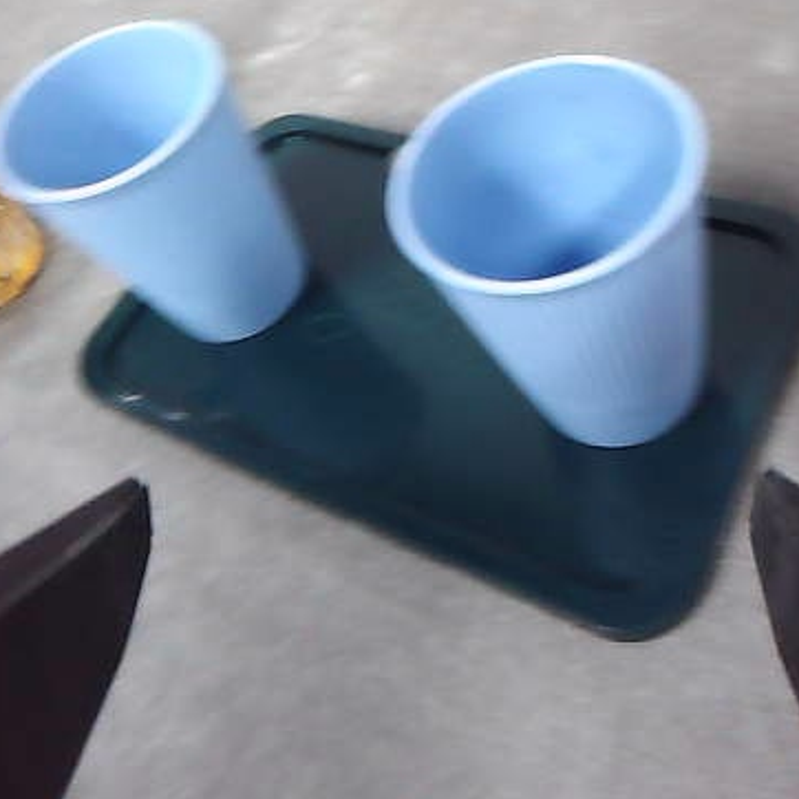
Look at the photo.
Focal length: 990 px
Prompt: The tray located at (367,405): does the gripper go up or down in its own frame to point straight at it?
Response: Down

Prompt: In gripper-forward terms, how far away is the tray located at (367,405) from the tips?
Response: Approx. 8.5 inches

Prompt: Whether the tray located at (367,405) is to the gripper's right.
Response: No

